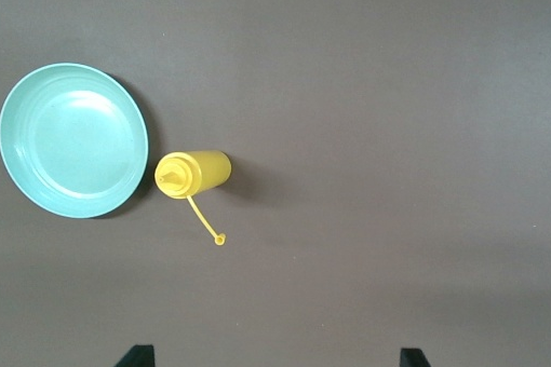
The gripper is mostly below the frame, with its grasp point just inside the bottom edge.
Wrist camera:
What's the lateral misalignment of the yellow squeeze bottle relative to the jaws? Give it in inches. It's 4.3 in to the left.
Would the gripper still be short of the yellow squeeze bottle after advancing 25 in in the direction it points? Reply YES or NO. NO
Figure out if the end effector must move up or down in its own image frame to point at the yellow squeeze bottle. Up in the wrist-cam view.
